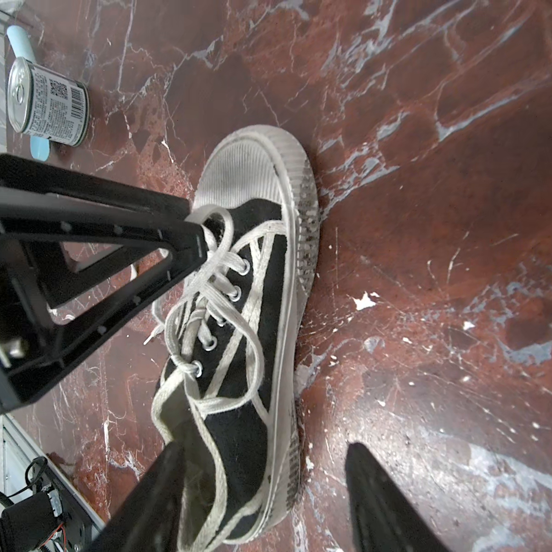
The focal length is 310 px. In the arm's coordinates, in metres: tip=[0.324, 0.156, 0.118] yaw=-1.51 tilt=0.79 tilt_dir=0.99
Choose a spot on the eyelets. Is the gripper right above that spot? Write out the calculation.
Eyelets: pixel (237, 292)
Where the gripper would land: (376, 367)
Error right in the picture ≈ -0.064 m
Error up in the picture ≈ 0.040 m
Picture right, in the arm's axes = (cos(yaw), sin(yaw)) = (cos(-1.51), sin(-1.51)) = (0.061, -0.998)
Picture up, in the arm's axes = (-sin(yaw), cos(yaw)) = (0.998, 0.061)
Move = error right * picture right + error up * picture up = -0.064 * (0.061, -0.998) + 0.040 * (0.998, 0.061) = (0.036, 0.066) m
New position = tip + move = (0.324, 0.156) + (0.036, 0.066) = (0.360, 0.222) m
Length of the move = sqrt(0.036^2 + 0.066^2) = 0.075 m
Lined up (within 0.02 m)? 0.075 >= 0.02, so no
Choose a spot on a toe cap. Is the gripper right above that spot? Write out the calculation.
Toe cap: pixel (246, 158)
Where the gripper would land: (376, 367)
Error right in the picture ≈ -0.062 m
Error up in the picture ≈ 0.114 m
Picture right, in the arm's axes = (cos(yaw), sin(yaw)) = (cos(-1.51), sin(-1.51)) = (0.061, -0.998)
Picture up, in the arm's axes = (-sin(yaw), cos(yaw)) = (0.998, 0.061)
Move = error right * picture right + error up * picture up = -0.062 * (0.061, -0.998) + 0.114 * (0.998, 0.061) = (0.110, 0.069) m
New position = tip + move = (0.324, 0.156) + (0.110, 0.069) = (0.434, 0.225) m
Length of the move = sqrt(0.110^2 + 0.069^2) = 0.130 m
Lined up (within 0.02 m)? 0.130 >= 0.02, so no
